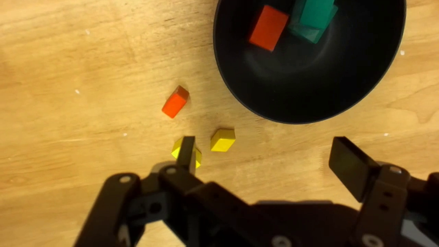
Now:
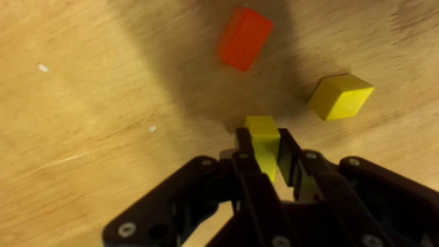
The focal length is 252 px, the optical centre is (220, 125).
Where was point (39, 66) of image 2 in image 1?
[76, 90]
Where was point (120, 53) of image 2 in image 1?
[117, 93]
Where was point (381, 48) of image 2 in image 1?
[249, 121]
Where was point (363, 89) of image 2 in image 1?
[229, 139]
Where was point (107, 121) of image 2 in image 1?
[101, 124]
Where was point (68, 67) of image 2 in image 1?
[89, 94]
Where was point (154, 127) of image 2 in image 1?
[126, 133]
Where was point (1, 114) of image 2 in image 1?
[47, 108]
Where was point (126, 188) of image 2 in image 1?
[101, 165]
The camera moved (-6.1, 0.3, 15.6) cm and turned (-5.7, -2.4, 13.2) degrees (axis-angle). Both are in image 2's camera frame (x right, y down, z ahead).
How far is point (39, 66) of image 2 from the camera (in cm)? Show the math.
In image 1: (76, 90)
Lens distortion: small
Without the rotation = (76, 90) rotated by (5.7, 2.4, -13.2) degrees = (81, 98)
Disparity in x = 81 - 39 = 42 px
Pixels from centre = 81 - 220 = -139 px
Depth = (focal length × move right - pixels from centre × move ahead) / disparity = (252 × (-6.1) - (-139) × 15.6) / 42 = (-1537.2 - (-2168.4)) / 42 = 631.2 / 42 = 15.0 cm
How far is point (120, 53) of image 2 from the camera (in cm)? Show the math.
In image 1: (117, 93)
Lens distortion: small
Without the rotation = (117, 93) rotated by (5.7, 2.4, -13.2) degrees = (120, 91)
Disparity in y = 91 - 53 = 38 px
Pixels from centre = 91 - 125 = -34 px
Depth = (focal length × move down - pixels from centre × move ahead) / disparity = (252 × 0.3 - (-34) × 15.6) / 38 = (75.6 - (-530.4)) / 38 = 606 / 38 = 15.9 cm
